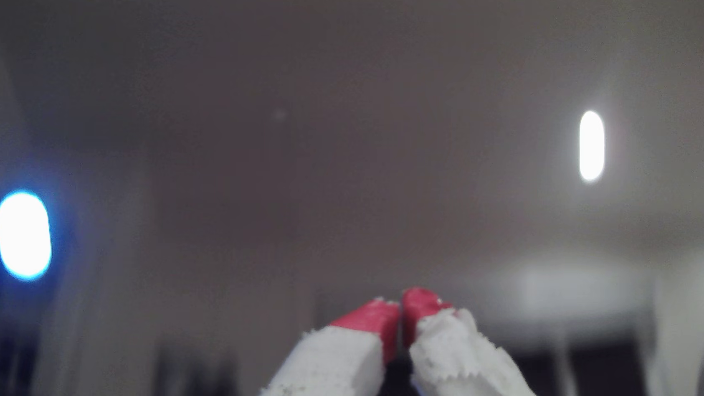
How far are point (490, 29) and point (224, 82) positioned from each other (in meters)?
0.130

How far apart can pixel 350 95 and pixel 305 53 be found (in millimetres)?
29

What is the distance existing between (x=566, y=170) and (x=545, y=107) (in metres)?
0.032

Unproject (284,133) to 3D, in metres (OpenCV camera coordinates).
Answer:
(-0.030, -0.029, 0.230)

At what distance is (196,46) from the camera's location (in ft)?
0.754

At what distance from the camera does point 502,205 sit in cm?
22.2

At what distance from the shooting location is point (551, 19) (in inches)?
9.05

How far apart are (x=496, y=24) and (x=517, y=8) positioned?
0.052 ft

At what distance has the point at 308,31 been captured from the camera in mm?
230

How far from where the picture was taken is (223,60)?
0.230m

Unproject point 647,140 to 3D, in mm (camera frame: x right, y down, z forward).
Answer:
(153, -30, 224)

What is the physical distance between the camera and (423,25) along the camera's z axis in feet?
0.754

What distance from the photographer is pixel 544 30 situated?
23.0 centimetres

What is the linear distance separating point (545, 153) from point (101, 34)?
232mm

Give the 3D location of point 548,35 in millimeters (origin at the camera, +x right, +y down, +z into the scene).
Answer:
(98, -81, 230)

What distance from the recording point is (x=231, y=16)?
0.752 ft

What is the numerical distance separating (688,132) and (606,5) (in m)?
0.084

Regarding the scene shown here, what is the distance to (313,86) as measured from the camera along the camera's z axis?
0.230m
